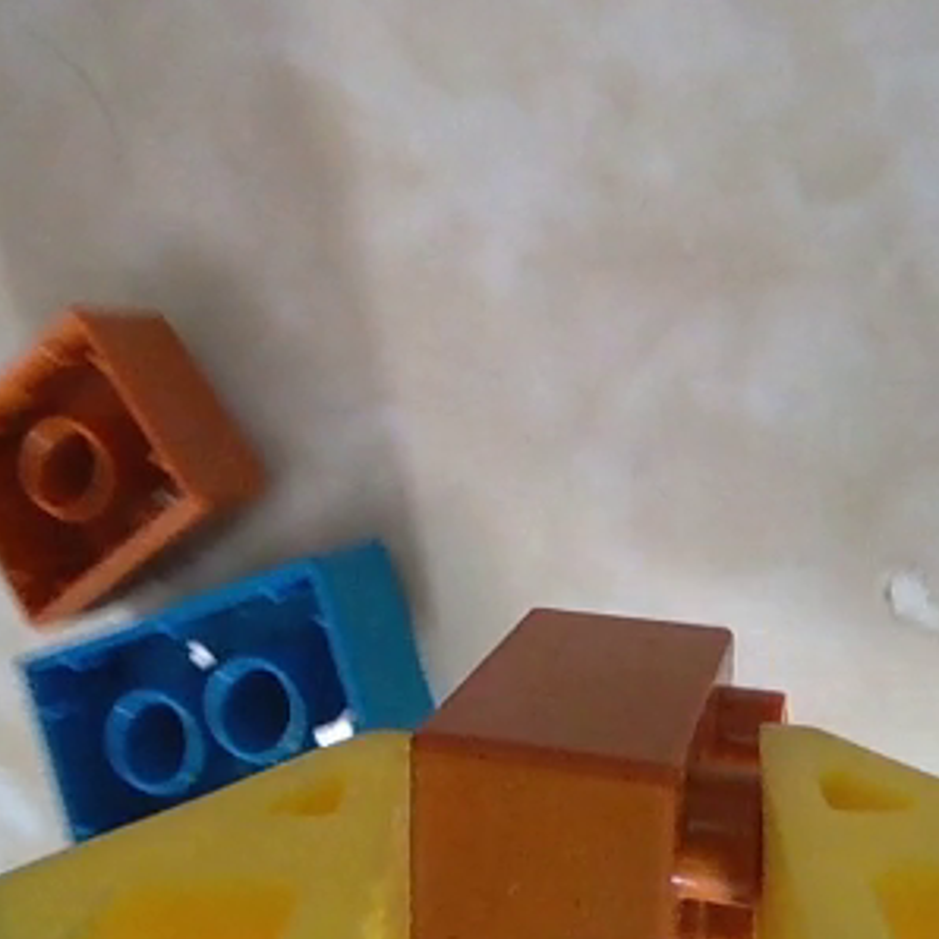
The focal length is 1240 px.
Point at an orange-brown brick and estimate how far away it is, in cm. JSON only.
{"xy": [584, 773], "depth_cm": 7.7}
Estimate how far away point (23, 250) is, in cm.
19.5
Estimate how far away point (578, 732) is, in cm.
8.1
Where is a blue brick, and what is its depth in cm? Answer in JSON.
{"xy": [165, 710], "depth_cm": 16.4}
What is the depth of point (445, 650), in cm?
17.3
